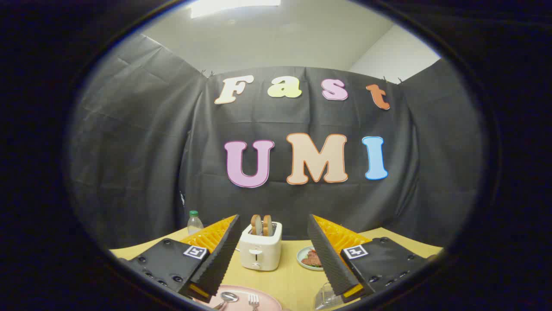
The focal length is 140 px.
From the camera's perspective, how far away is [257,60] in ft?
5.078

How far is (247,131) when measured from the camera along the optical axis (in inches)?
32.81

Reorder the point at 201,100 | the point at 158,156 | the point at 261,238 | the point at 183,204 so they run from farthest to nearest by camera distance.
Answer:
the point at 201,100, the point at 183,204, the point at 158,156, the point at 261,238

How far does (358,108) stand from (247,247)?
1.056m

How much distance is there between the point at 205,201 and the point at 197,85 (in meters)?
1.086

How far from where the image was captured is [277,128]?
82.3 cm

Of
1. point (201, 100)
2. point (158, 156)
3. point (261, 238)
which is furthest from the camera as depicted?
point (201, 100)

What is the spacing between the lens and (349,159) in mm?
747

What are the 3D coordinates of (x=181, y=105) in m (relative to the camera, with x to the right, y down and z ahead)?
(-0.725, -0.474, 0.788)

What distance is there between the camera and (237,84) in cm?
93.3

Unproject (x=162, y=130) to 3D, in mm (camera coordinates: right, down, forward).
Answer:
(-758, -227, 661)

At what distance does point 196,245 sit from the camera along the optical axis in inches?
2.77

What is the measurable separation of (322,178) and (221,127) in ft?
2.373

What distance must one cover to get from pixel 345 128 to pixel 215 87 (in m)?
1.069

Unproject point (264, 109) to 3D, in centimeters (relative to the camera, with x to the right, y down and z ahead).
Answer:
(-9.5, -38.7, 85.7)

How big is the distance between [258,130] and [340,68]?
6.962 ft

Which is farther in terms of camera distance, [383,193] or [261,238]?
[383,193]

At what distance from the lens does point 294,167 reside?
30.43 inches

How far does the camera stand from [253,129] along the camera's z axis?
2.733 ft

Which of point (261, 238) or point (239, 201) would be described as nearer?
point (261, 238)

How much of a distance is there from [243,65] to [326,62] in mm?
1287

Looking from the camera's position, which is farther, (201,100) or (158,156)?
(201,100)

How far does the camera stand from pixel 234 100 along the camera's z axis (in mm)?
893
